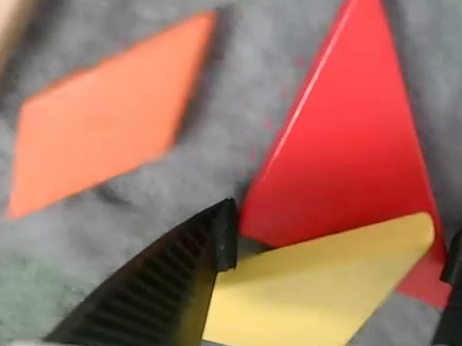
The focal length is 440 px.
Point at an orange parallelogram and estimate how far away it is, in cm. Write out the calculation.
Pixel: (104, 127)
Endpoints: (90, 67), (138, 166)
Span in the image = √((138 − 90)² + (166 − 67)²) = 110 px
True span ≈ 2.7 cm
Distance from the camera = focal length × true span / span in the image = 440 × 2.7 / 110 = 10.8 cm
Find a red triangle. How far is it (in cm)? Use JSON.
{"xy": [353, 135], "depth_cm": 11.0}
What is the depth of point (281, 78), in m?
0.110
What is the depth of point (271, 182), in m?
0.118
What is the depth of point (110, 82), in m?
0.103
